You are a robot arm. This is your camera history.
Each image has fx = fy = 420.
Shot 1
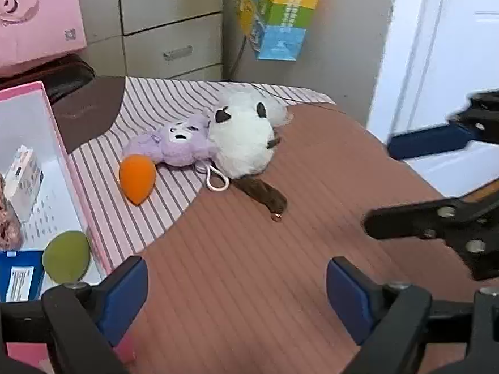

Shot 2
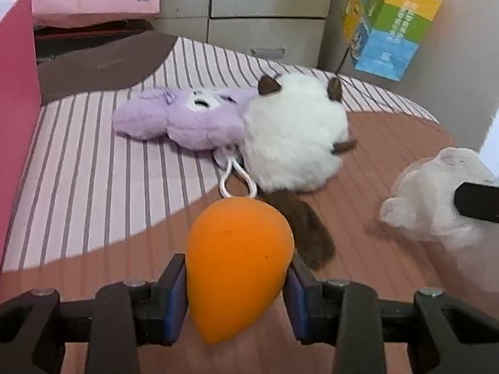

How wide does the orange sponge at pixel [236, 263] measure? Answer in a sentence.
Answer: The span of the orange sponge at pixel [236, 263] from edge to edge is 3.4 centimetres.
